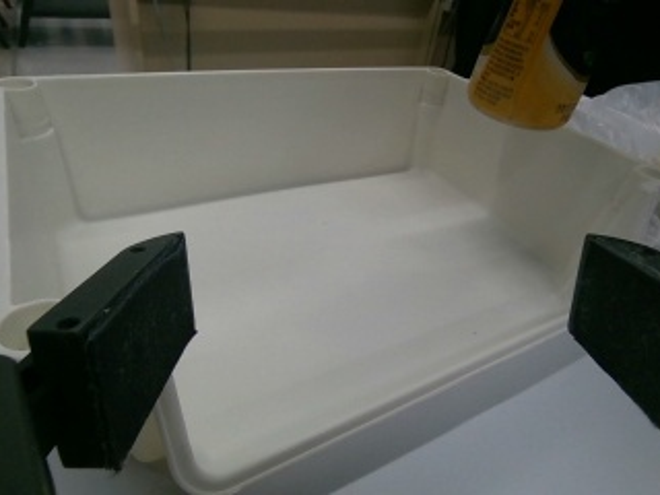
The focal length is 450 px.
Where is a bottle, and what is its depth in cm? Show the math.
Position in the image: (529, 81)
Endpoints: (498, 35), (589, 73)
Size in pixels = √((589 - 498)² + (73 - 35)²) = 99 px
Physical size ≈ 5.1 cm
Distance from the camera = focal length × physical size / size in pixels = 450 × 5.1 / 99 = 23.2 cm
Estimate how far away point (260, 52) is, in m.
1.553
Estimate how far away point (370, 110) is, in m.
0.335
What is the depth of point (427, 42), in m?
1.779
